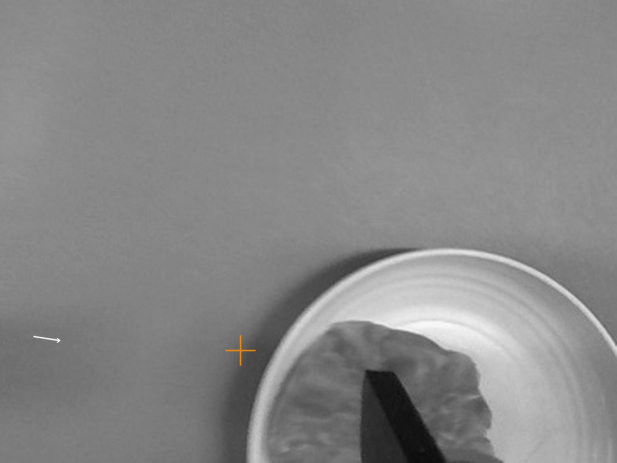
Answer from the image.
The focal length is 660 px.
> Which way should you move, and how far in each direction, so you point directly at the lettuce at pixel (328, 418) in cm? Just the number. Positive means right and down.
(6.7, 8.0)
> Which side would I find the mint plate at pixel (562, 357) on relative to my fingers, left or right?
right
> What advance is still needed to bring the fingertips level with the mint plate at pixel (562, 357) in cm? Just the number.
15.9
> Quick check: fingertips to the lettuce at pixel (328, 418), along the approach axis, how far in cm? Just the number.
14.7
